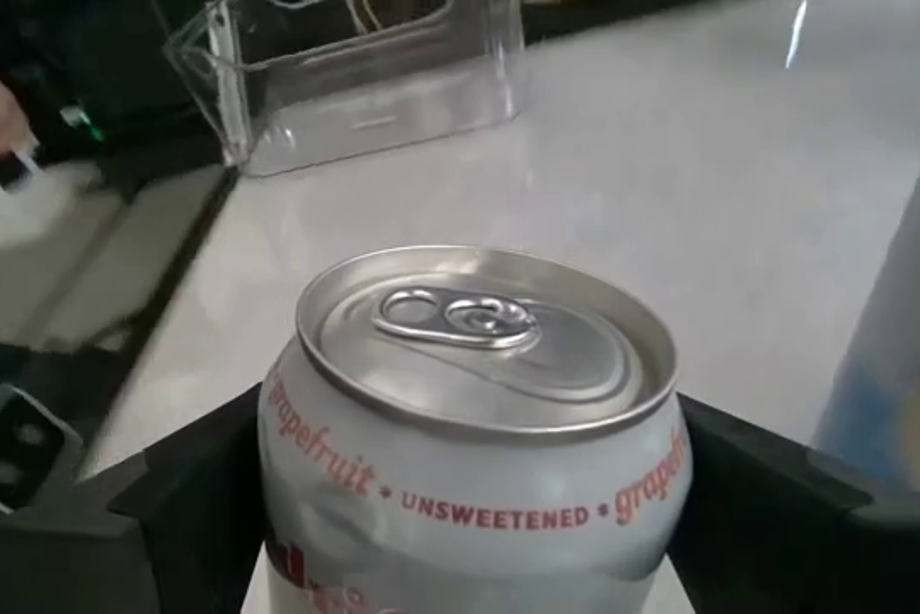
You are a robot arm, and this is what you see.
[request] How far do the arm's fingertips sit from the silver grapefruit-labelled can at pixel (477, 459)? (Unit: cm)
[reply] About 4.3 centimeters.
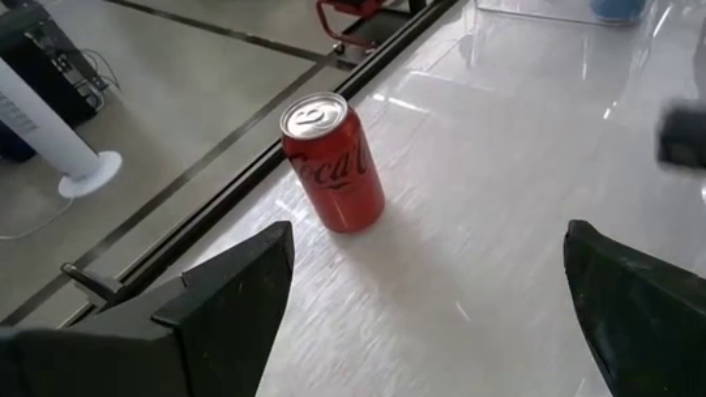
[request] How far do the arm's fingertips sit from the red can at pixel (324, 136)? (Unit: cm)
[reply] About 22.0 centimeters.
